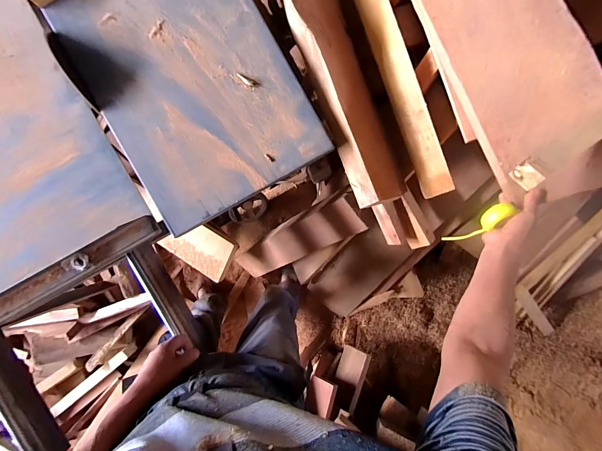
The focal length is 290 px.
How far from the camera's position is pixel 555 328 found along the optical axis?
1.29 metres

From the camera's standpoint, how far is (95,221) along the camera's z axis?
0.62 meters

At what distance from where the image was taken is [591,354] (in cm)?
124.7

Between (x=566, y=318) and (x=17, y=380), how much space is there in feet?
6.45

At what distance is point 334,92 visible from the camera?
63.8 centimetres

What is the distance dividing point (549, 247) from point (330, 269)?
781 millimetres

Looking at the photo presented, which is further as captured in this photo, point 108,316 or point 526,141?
point 108,316

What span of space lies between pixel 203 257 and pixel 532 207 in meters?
1.00

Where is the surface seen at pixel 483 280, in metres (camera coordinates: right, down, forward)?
(0.318, 0.095, 0.504)

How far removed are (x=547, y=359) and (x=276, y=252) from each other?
50.02 inches

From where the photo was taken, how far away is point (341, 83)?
649mm

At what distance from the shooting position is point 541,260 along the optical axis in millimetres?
1042

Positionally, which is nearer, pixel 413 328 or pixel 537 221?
pixel 537 221

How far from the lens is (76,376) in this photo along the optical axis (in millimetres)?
1262

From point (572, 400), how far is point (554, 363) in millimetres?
143

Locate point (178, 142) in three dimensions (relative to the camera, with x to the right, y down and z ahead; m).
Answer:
(-0.261, -0.177, 0.619)

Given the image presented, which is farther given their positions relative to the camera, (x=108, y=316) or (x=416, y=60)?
(x=108, y=316)

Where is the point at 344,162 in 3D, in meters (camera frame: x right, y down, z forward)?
(0.098, -0.142, 0.659)

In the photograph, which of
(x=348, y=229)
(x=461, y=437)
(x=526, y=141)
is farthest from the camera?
(x=348, y=229)

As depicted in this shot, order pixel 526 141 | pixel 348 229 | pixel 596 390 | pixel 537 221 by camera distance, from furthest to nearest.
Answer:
pixel 596 390 > pixel 537 221 > pixel 348 229 > pixel 526 141

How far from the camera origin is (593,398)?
3.892ft

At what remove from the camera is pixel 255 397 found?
387mm

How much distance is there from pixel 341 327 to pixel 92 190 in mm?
1048
